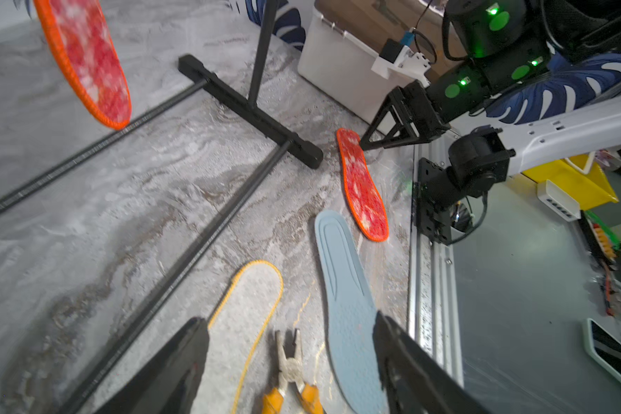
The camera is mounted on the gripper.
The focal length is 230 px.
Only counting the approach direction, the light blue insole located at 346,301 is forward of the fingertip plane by 0.168 meters.
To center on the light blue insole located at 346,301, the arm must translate right.
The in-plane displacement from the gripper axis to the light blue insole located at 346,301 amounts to 0.076 meters right and 0.179 meters down.
